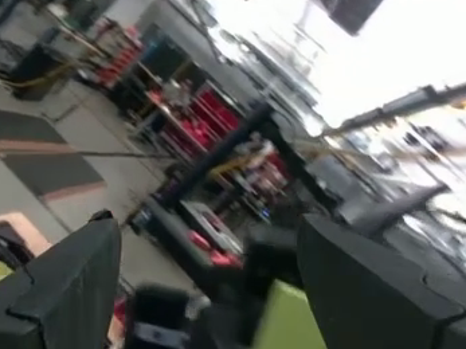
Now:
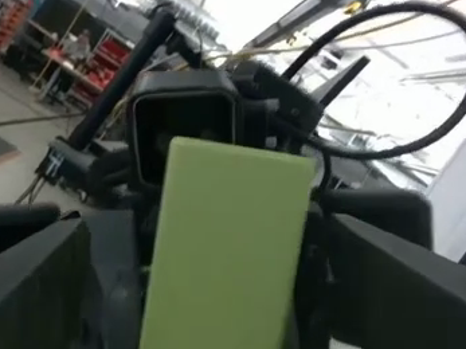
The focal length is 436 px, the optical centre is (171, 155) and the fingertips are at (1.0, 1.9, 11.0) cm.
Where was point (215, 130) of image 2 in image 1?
[291, 271]
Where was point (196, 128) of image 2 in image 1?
[281, 268]
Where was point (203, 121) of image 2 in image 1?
[283, 263]
